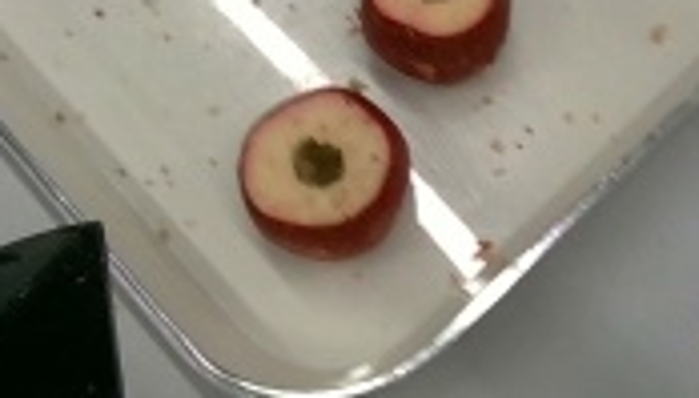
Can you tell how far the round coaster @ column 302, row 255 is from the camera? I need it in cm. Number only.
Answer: No round coaster visible.
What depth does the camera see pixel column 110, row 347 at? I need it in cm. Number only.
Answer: 9.1
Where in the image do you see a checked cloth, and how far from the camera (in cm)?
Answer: No checked cloth in view.
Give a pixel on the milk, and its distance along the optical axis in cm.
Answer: No milk in this image.
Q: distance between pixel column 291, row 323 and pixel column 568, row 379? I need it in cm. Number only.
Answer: 5.2
